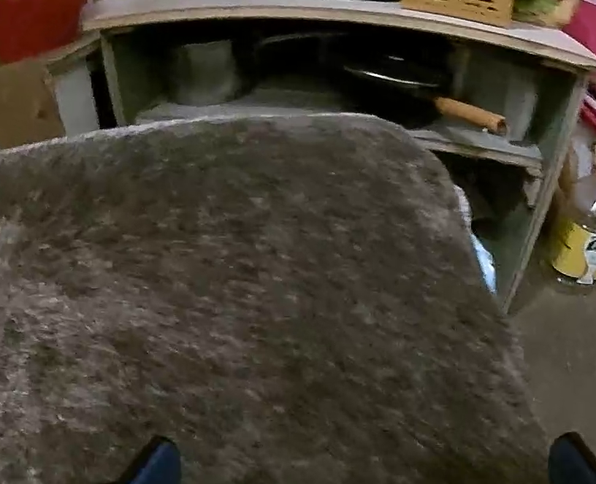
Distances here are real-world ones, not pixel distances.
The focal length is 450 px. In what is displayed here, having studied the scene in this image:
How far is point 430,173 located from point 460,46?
51.5 cm

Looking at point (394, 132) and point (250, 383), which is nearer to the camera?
point (250, 383)

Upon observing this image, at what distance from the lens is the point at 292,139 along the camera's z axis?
31.9 cm

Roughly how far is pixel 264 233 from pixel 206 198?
53mm

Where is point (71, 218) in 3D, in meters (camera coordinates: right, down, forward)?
(-0.147, -0.019, 0.266)

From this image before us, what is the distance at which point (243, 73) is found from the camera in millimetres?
776

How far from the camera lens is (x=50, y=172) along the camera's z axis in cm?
31.0

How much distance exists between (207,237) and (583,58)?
547 millimetres

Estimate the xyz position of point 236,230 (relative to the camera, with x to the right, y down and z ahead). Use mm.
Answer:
(-34, -7, 243)

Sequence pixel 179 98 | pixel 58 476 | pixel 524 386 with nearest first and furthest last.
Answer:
pixel 58 476
pixel 524 386
pixel 179 98

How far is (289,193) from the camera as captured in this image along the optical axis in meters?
0.27

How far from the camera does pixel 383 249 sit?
224 millimetres

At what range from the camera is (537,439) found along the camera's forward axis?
14.7 cm

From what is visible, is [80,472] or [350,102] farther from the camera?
[350,102]

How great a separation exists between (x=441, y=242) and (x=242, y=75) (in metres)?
0.65

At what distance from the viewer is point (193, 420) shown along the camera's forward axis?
0.16 meters

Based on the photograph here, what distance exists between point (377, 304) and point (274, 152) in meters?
0.15

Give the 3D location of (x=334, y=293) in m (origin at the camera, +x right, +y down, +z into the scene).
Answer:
(0.016, 0.023, 0.203)

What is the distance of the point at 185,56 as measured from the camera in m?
0.73

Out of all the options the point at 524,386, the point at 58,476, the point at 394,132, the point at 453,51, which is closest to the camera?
the point at 58,476

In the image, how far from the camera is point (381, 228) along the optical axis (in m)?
0.24

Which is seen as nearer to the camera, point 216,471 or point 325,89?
point 216,471

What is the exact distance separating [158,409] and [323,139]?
219 millimetres
